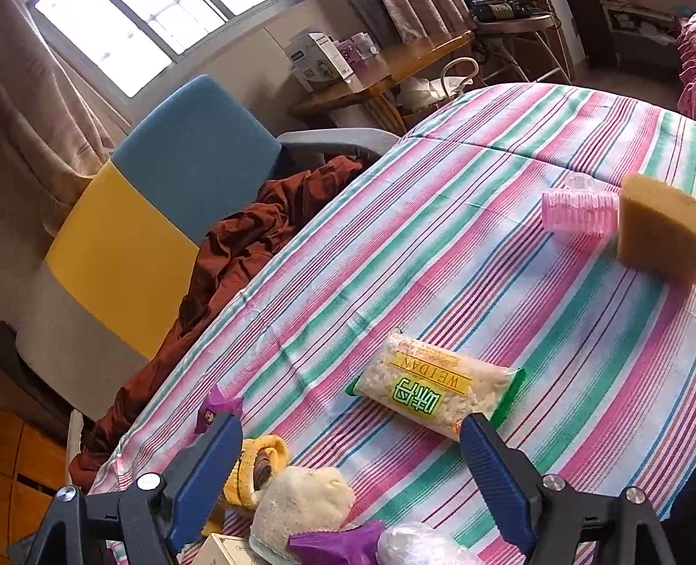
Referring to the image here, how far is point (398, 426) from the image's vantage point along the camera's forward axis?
7.68 inches

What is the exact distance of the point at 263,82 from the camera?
1.027 meters

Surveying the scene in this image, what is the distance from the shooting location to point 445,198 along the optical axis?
12.37 inches

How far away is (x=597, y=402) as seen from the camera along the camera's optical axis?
0.131 metres

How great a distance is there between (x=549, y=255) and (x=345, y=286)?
0.615 ft

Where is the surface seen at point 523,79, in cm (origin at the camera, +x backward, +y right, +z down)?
(-112.7, 80.8, -99.6)

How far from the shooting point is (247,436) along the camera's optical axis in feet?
0.848

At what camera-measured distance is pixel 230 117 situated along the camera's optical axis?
780 mm

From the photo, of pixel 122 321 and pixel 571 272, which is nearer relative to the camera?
pixel 571 272

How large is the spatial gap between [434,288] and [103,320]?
949 millimetres

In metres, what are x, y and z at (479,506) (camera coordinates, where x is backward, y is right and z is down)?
(-0.133, 0.073, 0.120)

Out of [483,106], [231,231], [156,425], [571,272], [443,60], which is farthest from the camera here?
[443,60]

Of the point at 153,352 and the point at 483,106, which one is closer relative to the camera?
the point at 483,106

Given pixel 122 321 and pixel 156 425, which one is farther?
pixel 122 321

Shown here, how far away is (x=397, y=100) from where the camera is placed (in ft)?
2.833

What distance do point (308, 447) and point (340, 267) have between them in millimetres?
182

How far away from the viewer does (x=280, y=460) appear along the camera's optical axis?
21.6 cm

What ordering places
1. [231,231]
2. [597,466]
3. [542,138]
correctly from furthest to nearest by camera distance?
[231,231] → [542,138] → [597,466]

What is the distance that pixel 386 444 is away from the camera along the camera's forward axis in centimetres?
19.1

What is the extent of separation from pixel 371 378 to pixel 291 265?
0.213 meters

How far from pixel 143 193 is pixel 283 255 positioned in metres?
0.616

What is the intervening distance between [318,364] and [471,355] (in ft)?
0.427

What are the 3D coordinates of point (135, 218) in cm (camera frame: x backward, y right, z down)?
(-73.8, -58.5, -19.8)
